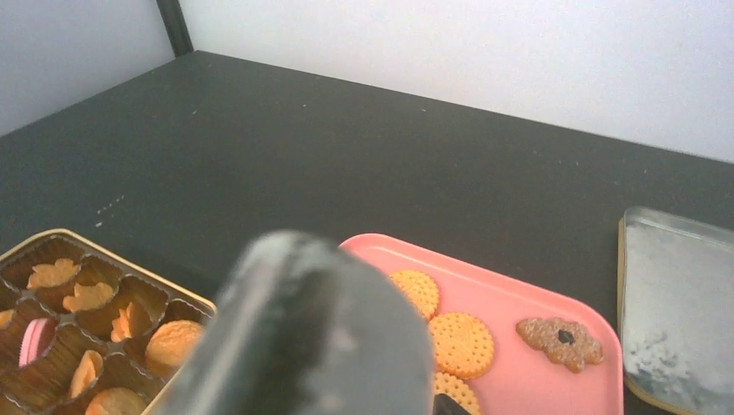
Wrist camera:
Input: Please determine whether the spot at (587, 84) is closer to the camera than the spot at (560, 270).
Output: No
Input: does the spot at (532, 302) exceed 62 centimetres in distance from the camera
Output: No
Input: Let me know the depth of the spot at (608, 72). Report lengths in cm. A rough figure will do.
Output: 46 centimetres
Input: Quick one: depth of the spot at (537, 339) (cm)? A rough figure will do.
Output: 26 centimetres
